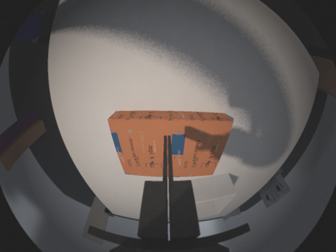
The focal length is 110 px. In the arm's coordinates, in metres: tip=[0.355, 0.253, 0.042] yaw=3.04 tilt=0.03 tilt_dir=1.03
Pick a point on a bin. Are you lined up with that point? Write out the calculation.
Bin: at (211, 192)
Going straight down, the gripper lands at: (167, 123)
Offset right in the image ~ 0.110 m
Offset up in the image ~ -0.187 m
Image right, in the arm's axes = (cos(yaw), sin(yaw)) = (cos(3.04), sin(3.04)) = (-0.995, 0.101)
Image up, in the arm's axes = (-sin(yaw), cos(yaw)) = (-0.101, -0.995)
Move = offset right * image right + offset up * image up = 0.110 * (-0.995, 0.101) + (-0.187) * (-0.101, -0.995) = (-0.091, 0.197) m
Target = tip + move = (0.355, 0.253) + (-0.091, 0.197) = (0.264, 0.450) m
Distance to move = sqrt((-0.091)**2 + 0.197**2) = 0.217 m
Lined up (within 0.02 m)? 0.217 >= 0.02, so no
